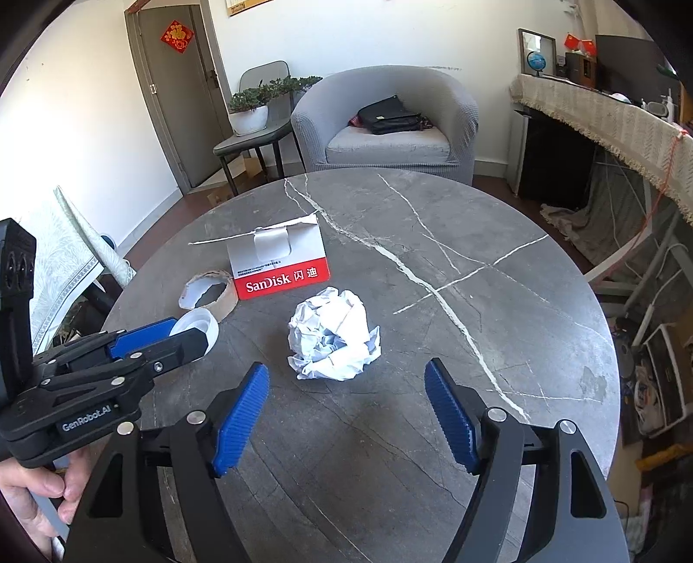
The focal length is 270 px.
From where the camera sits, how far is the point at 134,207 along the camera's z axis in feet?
5.036

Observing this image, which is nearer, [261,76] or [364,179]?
[364,179]

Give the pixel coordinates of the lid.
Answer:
(202, 327)

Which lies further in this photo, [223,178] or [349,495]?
[223,178]

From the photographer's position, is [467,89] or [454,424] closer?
[454,424]

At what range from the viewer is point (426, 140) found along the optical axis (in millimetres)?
852

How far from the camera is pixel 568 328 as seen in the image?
5.29 inches

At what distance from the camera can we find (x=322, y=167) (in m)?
0.965

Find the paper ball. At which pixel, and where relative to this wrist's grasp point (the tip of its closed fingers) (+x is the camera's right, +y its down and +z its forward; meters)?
(334, 340), offset (-0.007, -0.013, 0.000)

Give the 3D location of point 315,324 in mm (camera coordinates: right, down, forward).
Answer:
(-14, 15, 125)

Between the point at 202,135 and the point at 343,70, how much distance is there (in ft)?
5.378

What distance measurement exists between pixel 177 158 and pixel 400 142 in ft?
6.651

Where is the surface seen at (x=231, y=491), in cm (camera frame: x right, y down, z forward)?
(-6.2, 10.8, 10.3)

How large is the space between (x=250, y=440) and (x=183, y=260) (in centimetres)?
22.0

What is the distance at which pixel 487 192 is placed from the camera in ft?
4.018

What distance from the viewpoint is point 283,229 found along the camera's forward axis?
19.1 cm

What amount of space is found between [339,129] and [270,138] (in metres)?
0.324

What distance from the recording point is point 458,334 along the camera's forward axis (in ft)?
0.496

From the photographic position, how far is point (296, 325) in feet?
0.419
